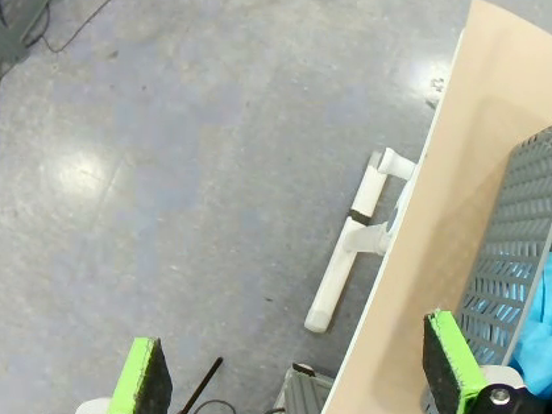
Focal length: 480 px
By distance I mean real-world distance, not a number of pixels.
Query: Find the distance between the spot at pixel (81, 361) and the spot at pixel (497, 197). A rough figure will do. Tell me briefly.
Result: Estimated: 1.2 m.
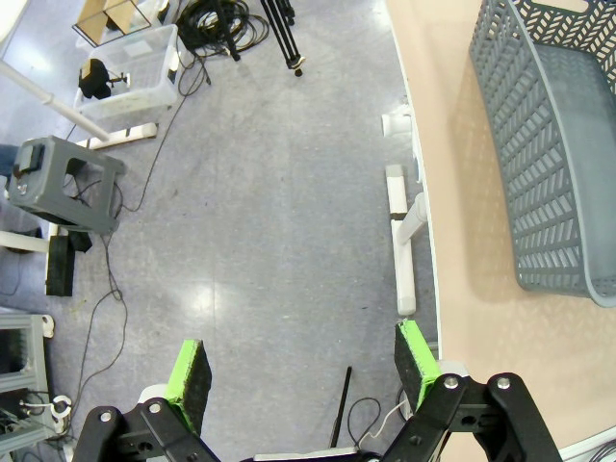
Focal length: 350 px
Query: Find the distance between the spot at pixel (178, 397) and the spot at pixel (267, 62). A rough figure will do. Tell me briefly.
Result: Estimated: 1.5 m.
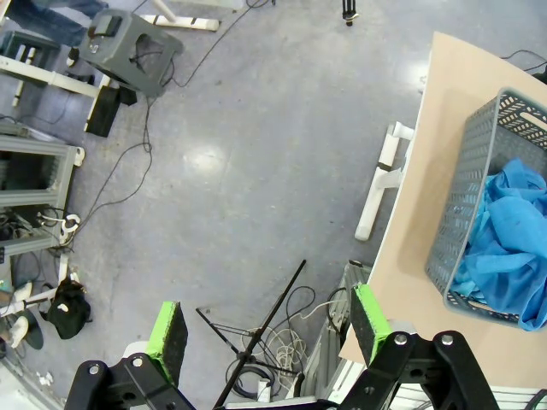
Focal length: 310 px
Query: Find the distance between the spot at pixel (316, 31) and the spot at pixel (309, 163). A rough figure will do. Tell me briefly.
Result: Estimated: 0.6 m.
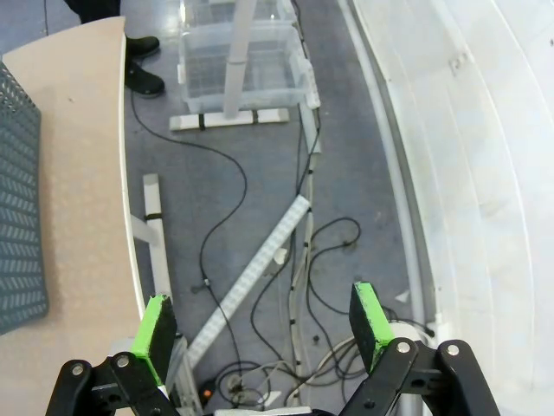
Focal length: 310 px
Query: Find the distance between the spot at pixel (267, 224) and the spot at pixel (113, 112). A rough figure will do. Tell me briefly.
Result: Estimated: 0.9 m.
